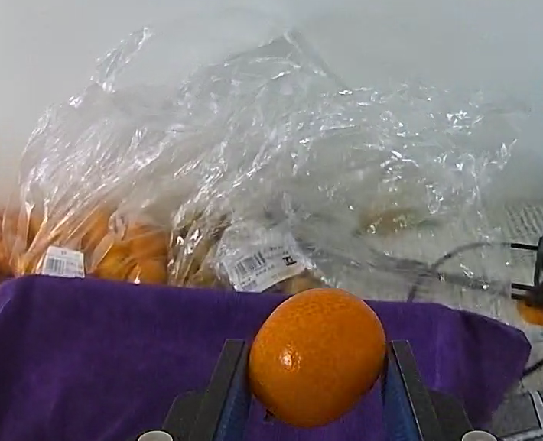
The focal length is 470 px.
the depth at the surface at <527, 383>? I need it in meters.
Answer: 0.247 meters.
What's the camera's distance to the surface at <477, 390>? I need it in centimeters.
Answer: 24.0 centimeters.
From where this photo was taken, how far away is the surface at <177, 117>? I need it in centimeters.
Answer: 37.8 centimeters.
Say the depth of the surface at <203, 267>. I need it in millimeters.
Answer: 337 millimeters.
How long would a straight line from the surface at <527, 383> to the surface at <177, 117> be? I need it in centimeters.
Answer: 32.7 centimeters.
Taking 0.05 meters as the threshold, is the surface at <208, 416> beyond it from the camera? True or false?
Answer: True.
